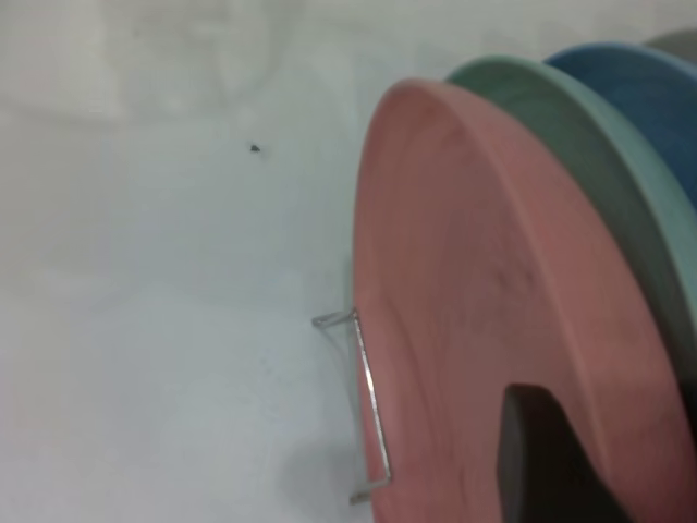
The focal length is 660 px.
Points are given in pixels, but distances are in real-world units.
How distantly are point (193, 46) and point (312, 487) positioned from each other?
9.81 inches

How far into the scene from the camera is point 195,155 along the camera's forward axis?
0.361 metres

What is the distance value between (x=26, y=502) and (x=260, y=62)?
25.6 cm

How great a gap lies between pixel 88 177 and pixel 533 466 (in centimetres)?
31.1

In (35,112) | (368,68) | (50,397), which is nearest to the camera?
(50,397)

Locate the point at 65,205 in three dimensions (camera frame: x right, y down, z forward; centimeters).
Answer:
(-14.3, -3.2, 34.5)

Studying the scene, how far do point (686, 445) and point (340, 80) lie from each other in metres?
0.312

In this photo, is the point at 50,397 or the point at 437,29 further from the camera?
the point at 437,29

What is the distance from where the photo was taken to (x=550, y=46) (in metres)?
0.407

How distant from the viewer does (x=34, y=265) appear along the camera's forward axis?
334 millimetres

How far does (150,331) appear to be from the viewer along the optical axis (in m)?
0.332

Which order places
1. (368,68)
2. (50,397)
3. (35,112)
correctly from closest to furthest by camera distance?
1. (50,397)
2. (35,112)
3. (368,68)

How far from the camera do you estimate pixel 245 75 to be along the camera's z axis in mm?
378

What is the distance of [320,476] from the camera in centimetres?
32.2

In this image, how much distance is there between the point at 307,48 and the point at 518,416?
12.57 inches

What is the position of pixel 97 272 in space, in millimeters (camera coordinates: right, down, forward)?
(-124, 3, 337)

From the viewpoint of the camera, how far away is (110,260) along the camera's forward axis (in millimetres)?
339

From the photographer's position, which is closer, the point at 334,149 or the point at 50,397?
the point at 50,397

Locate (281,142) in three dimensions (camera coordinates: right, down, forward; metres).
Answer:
(-0.034, -0.070, 0.369)

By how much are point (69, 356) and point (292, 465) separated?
0.395 feet

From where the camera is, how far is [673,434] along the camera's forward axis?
0.110m

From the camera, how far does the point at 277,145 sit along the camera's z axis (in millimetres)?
368

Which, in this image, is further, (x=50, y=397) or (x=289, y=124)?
(x=289, y=124)
